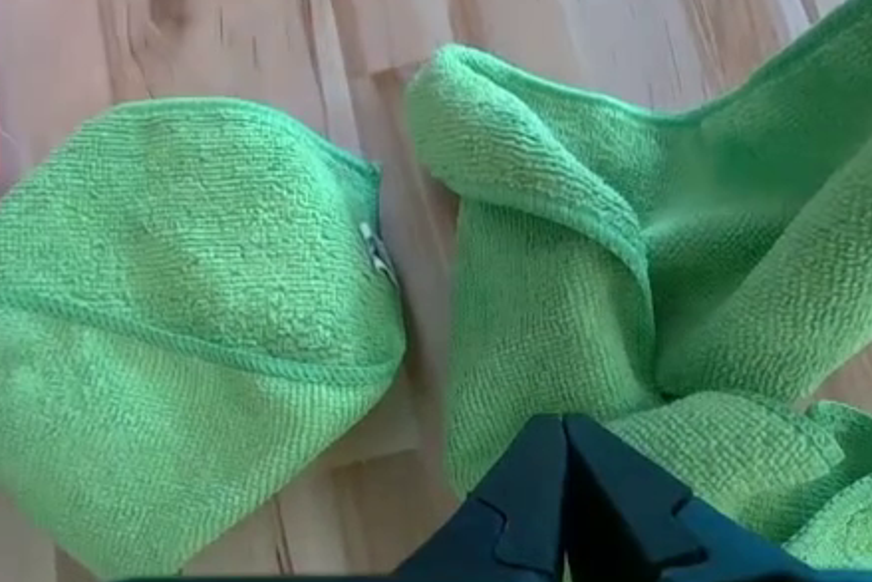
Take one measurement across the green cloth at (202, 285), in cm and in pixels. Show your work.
Real size ≈ 14.2 cm
Edges: (1, 486), (336, 152)
Size in the image = √((336 − 1)² + (486 − 152)²) = 473 px
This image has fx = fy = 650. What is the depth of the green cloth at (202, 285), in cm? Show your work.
Distance = focal length × real size ÷ size in the image = 650 × 14.2 ÷ 473 = 19.5 cm
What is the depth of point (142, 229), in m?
0.194
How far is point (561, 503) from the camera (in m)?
0.076
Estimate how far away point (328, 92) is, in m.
0.249
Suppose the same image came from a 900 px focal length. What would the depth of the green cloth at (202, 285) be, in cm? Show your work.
Distance = focal length × real size ÷ size in the image = 900 × 14.2 ÷ 473 = 27.0 cm
